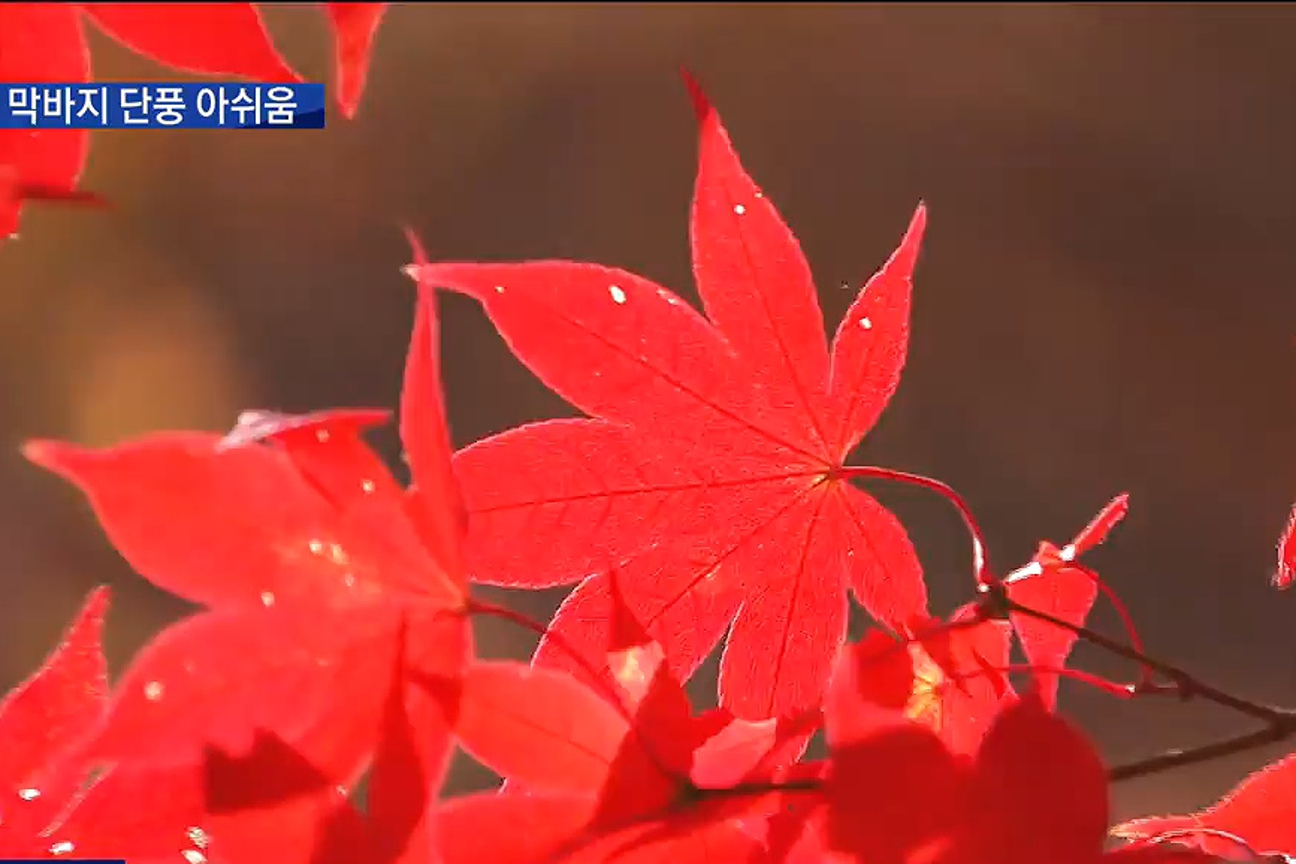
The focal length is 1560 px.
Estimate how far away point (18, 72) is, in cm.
12.1
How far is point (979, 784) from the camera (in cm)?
12.2
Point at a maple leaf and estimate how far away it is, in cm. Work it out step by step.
Location: (697, 447)
Opposite edges: (697, 90), (743, 716)
Apparent size = √((743 - 697)² + (716 - 90)²) = 628 px
Actual size ≈ 6.0 cm
Depth = focal length × actual size / apparent size = 1560 × 6.0 / 628 = 14.9 cm
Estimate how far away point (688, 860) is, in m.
0.129
